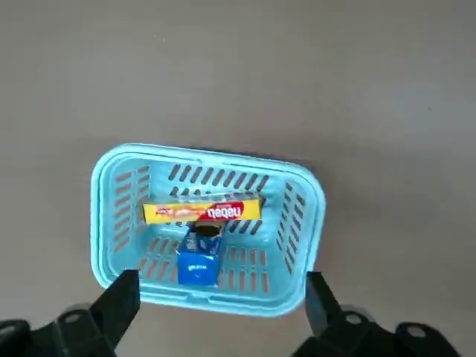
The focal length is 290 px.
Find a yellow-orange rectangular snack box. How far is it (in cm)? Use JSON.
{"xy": [240, 206], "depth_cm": 48.2}
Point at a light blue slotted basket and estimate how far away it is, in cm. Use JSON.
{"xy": [271, 251], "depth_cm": 56.9}
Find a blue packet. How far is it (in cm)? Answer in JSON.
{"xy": [201, 248], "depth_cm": 43.5}
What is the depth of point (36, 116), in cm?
54.9
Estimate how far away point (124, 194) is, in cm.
45.8
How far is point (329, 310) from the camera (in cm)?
10.6
